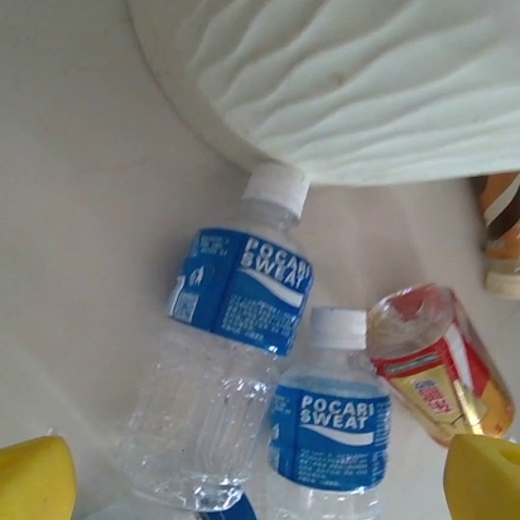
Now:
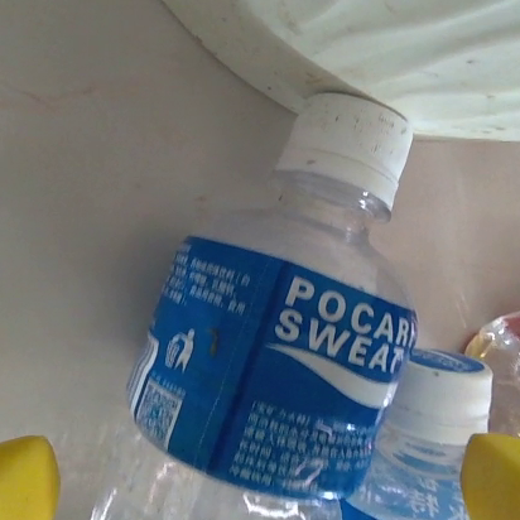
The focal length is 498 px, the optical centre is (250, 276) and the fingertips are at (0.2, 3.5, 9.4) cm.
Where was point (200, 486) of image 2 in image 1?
[206, 338]
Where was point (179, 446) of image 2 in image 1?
[197, 318]
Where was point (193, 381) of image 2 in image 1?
[203, 288]
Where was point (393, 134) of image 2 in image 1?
[296, 180]
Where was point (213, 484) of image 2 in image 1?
[213, 336]
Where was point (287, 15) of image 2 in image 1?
[244, 128]
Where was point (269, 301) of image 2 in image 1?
[238, 249]
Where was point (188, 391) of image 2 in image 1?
[201, 293]
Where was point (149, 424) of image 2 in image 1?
[181, 312]
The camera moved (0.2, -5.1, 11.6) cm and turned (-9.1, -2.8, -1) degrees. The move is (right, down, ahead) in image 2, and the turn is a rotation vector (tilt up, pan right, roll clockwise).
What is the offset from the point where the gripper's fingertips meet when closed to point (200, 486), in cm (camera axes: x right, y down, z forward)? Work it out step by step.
In image 1: (206, 338)
Lens distortion: small
With the camera's turn undone = (206, 338) rotated by (9.1, 2.8, 1) degrees = (230, 258)
Shift in y = 258 - 486 = -228 px
Pixels from centre = 258 - 276 = -18 px
Depth = (focal length · move down - pixels from centre · move ahead) / shift = (498 · (-5.1) - (-18) · 11.6) / (-228) = (-2539.8 - (-208.8)) / (-228) = -2331 / (-228) = 10.2 cm
Right of the camera = (x - centre x) · depth / focal length = (200 - 250) · 10.2 / 498 = -1.0 cm
Down from the camera = (y - centre y) · depth / focal length = (486 - 276) · 10.2 / 498 = 4.3 cm
From the fingertips = (right, down, depth) - fingertips = (-1.0, 4.3, 10.2) - (0.2, 3.5, 9.4) = (-1.2, 0.8, 0.8) cm
Would closing now pinch that exact spot? maybe
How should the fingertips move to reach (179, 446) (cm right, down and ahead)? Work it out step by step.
In image 1: (197, 318)
Lens distortion: small
With the camera's turn undone = (197, 318) rotated by (9.1, 2.8, 1) degrees = (222, 238)
Shift in y = 238 - 446 = -208 px
Pixels from centre = 238 - 276 = -38 px
Depth = (focal length · move down - pixels from centre · move ahead) / shift = (498 · (-5.1) - (-38) · 11.6) / (-208) = (-2539.8 - (-440.8)) / (-208) = -2099 / (-208) = 10.1 cm
Right of the camera = (x - centre x) · depth / focal length = (179 - 250) · 10.1 / 498 = -1.4 cm
Down from the camera = (y - centre y) · depth / focal length = (446 - 276) · 10.1 / 498 = 3.4 cm
From the fingertips = (right, down, depth) - fingertips = (-1.4, 3.4, 10.1) - (0.2, 3.5, 9.4) = (-1.6, -0.1, 0.7) cm
Would closing now pinch that exact spot? maybe
